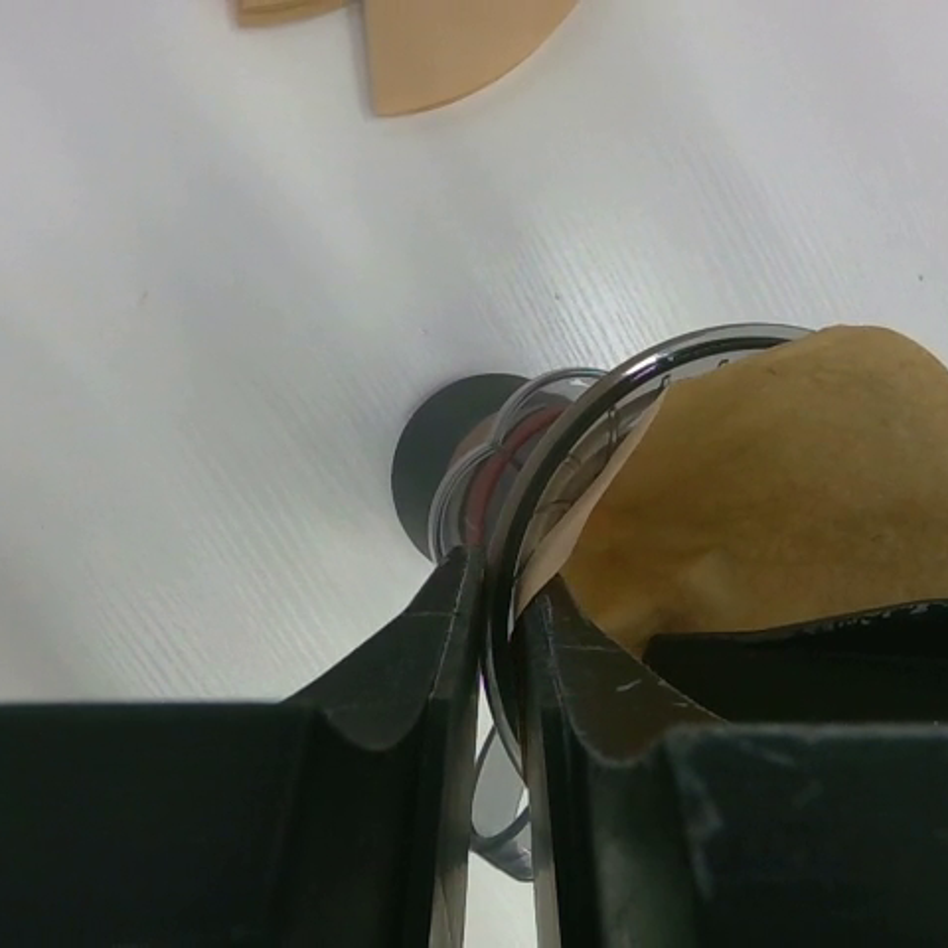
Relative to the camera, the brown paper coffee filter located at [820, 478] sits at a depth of 16.0 centimeters.
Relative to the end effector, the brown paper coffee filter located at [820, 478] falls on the right.
